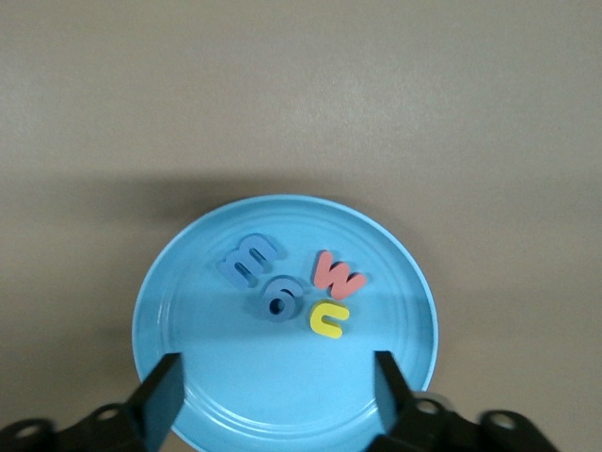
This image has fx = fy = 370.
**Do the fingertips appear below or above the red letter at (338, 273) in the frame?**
The fingertips appear below the red letter at (338, 273) in the frame.

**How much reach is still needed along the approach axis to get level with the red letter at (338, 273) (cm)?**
The red letter at (338, 273): 7.9 centimetres.

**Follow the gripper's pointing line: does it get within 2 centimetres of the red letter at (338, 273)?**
No.

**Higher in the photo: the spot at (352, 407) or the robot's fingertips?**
The robot's fingertips are higher in the photo.

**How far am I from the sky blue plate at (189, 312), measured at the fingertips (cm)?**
Close to 10.4 centimetres.

